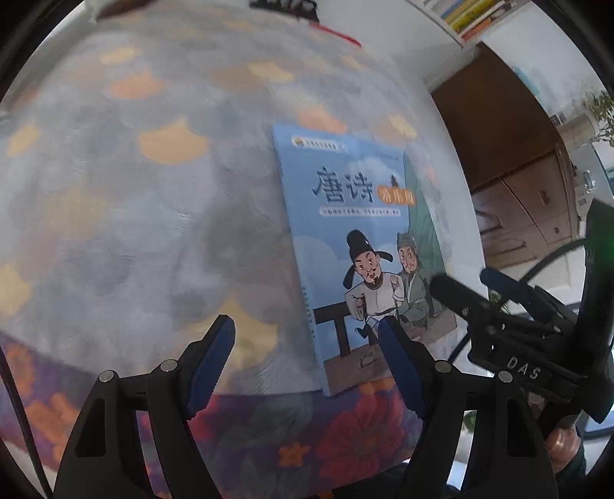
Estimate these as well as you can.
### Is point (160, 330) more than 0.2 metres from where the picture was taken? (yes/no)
no

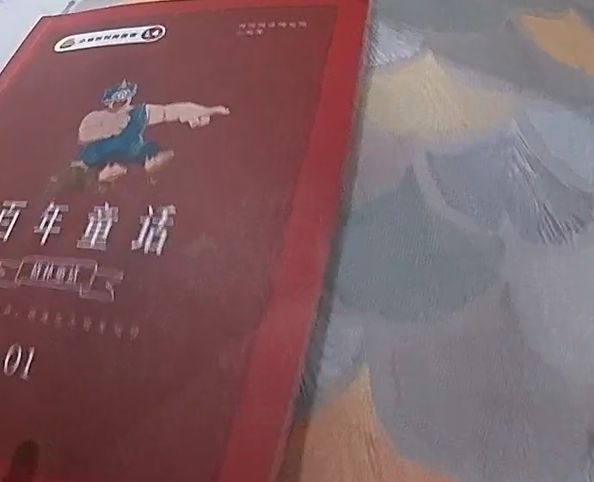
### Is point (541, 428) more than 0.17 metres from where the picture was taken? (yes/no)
no

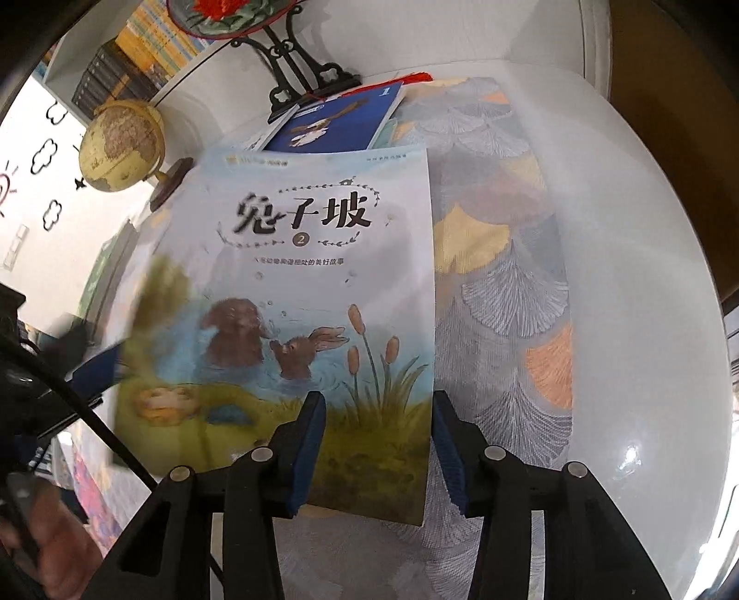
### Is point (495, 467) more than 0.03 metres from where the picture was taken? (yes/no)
yes

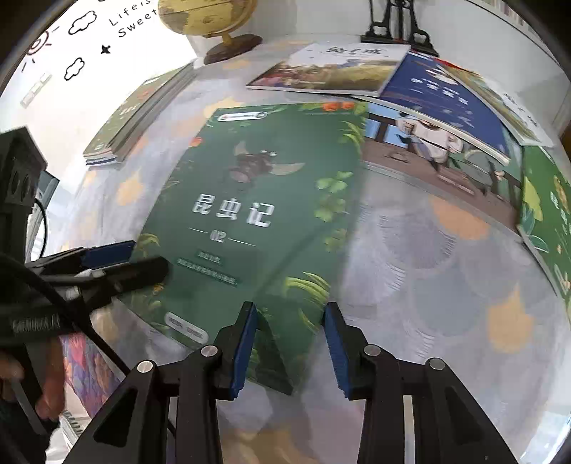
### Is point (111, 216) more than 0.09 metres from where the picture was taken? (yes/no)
yes

